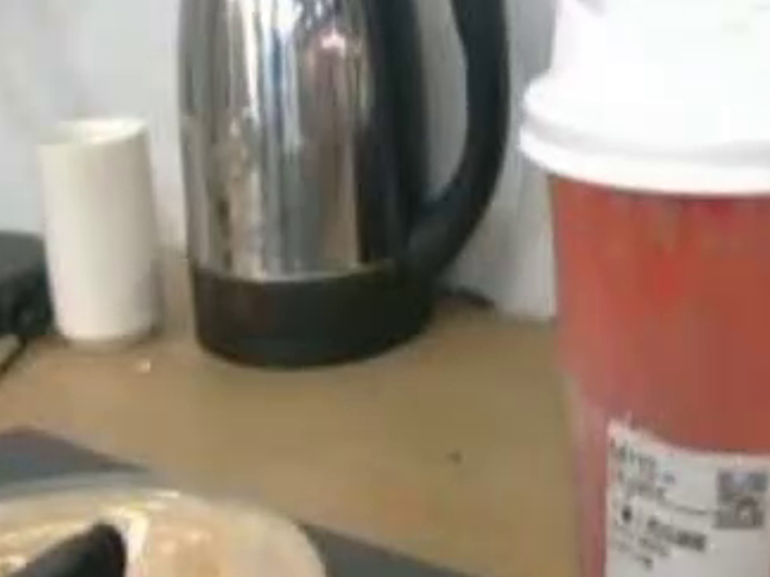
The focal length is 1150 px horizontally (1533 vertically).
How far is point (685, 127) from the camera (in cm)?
22.0
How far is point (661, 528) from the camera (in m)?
0.253
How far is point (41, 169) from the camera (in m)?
0.698
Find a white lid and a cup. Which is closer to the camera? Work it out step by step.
White lid: at (733, 93), depth ≈ 22.2 cm
Cup: at (101, 219), depth ≈ 69.7 cm
Compare the depths: 22.2 < 69.7
Closer to the camera: white lid
